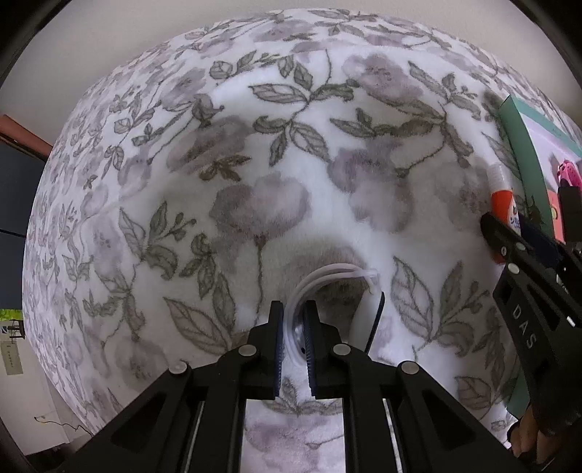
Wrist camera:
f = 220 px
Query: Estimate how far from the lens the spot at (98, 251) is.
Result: Around 15.9 centimetres
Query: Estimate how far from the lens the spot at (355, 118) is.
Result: Around 12.7 centimetres
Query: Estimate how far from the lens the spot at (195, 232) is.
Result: Around 13.8 centimetres
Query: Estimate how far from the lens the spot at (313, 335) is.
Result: Around 8.9 centimetres
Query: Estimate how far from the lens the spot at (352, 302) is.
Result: Around 11.3 centimetres
